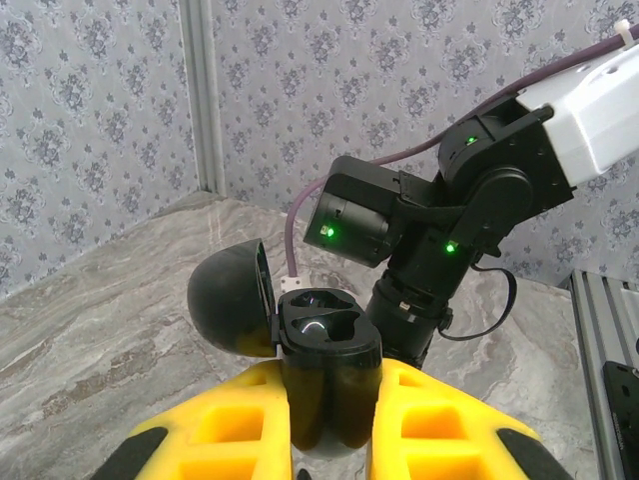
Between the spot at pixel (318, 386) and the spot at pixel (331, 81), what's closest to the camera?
The spot at pixel (318, 386)
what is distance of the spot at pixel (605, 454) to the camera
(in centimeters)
37.7 cm
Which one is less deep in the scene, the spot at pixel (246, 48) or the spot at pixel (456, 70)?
The spot at pixel (456, 70)
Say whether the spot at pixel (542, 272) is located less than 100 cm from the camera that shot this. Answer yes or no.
Yes
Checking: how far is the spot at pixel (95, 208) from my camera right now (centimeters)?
63.8 cm
